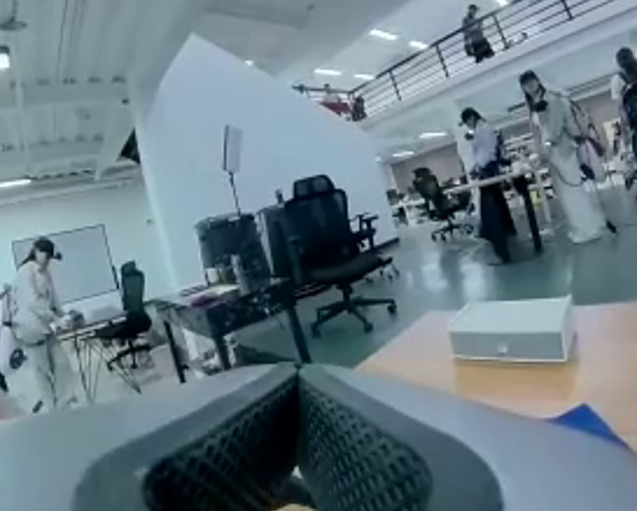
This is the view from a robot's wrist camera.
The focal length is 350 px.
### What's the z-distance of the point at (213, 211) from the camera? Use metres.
around 3.376 metres

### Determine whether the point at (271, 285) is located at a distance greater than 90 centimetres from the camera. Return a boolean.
true

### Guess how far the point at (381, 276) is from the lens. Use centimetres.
around 364.7 centimetres

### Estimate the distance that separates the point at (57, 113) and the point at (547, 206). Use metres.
around 5.556 metres

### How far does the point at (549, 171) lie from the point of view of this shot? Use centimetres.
around 272.2 centimetres

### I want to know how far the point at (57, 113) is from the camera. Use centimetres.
around 305.1 centimetres

